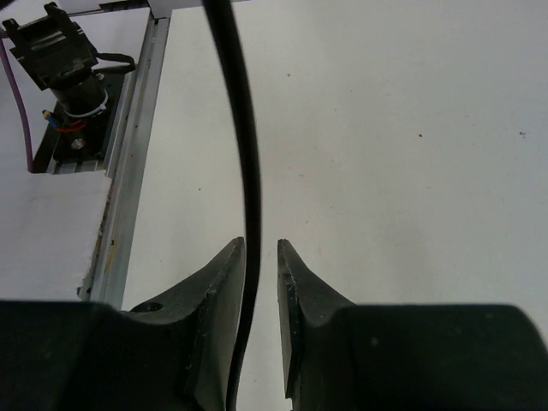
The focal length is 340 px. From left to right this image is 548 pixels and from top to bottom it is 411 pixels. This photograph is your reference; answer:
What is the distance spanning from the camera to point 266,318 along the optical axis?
0.325m

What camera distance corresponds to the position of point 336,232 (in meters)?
0.370

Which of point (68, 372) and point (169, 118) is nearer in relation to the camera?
point (68, 372)

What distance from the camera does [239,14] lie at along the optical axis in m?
0.638

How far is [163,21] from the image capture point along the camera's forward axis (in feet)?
2.163

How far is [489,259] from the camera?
0.340 metres

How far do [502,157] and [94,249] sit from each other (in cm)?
50.0

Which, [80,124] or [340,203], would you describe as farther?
[80,124]

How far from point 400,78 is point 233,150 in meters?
0.277

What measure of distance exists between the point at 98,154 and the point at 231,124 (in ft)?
0.610

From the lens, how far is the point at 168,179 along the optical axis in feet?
1.407

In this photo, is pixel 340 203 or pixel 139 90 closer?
pixel 340 203

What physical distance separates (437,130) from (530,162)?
0.368ft

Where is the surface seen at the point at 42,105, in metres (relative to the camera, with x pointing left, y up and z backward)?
(0.371, 0.168, -0.530)

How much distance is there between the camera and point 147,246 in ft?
1.240

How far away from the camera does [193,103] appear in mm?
505

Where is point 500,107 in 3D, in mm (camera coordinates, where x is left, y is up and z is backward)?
(-310, 141, -455)
